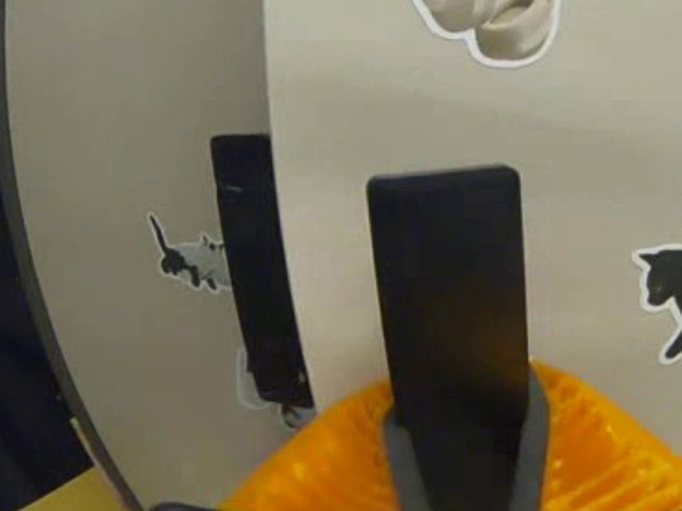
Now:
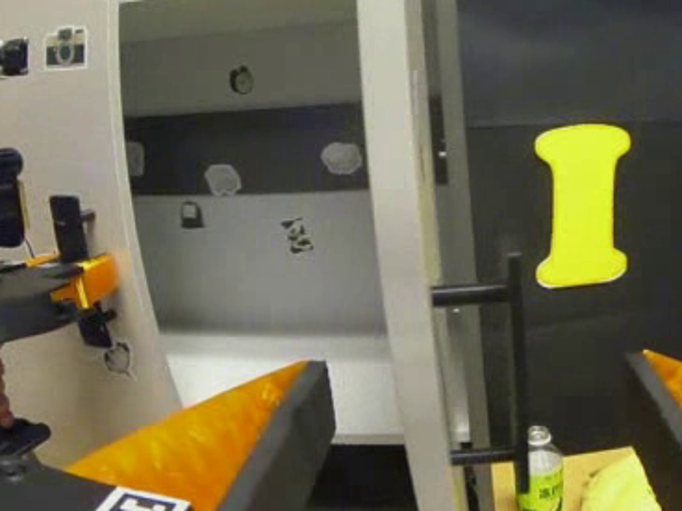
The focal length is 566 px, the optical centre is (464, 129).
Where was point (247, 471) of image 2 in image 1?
on the gripper
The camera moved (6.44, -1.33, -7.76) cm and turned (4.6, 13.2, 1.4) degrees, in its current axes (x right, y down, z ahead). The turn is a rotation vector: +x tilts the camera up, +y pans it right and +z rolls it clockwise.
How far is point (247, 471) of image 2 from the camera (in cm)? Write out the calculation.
Match in image 1: it moves with the camera, so can't triangulate
Depth: about 8.1 cm
